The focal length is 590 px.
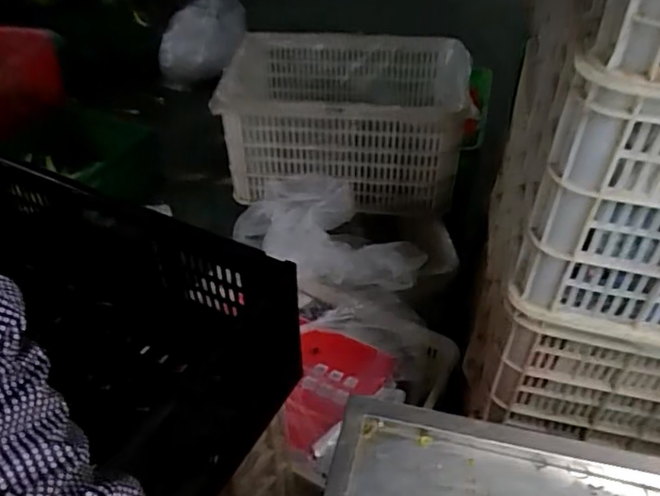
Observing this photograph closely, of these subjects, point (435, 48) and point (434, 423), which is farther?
point (435, 48)

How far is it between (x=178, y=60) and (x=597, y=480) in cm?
259.7

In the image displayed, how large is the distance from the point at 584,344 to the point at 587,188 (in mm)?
254

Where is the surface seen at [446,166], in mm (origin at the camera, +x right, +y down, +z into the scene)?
(315, -218, 1600)

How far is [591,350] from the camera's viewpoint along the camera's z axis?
0.800 m

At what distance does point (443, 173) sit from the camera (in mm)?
1630

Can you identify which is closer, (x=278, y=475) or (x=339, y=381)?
(x=278, y=475)

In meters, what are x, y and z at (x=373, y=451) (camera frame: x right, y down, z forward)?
(0.039, 0.183, 0.535)

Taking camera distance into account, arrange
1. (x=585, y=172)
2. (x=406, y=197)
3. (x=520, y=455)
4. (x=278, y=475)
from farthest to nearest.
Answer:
1. (x=406, y=197)
2. (x=278, y=475)
3. (x=585, y=172)
4. (x=520, y=455)

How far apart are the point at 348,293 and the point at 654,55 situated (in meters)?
0.953

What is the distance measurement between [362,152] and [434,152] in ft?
0.621

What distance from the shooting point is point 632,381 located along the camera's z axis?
814 millimetres

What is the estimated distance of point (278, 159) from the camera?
5.261 ft

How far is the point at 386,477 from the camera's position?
51.8 centimetres

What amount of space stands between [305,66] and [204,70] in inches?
38.11

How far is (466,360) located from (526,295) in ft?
1.347

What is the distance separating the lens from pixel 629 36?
0.539 meters

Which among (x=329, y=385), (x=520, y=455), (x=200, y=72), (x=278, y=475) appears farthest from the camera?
(x=200, y=72)

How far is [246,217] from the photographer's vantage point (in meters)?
1.632

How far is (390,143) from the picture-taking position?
60.78 inches

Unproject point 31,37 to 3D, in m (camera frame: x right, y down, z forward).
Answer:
(-1.254, -0.886, 2.500)

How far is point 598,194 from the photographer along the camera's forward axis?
2.069 ft

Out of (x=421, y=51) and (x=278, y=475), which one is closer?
(x=278, y=475)
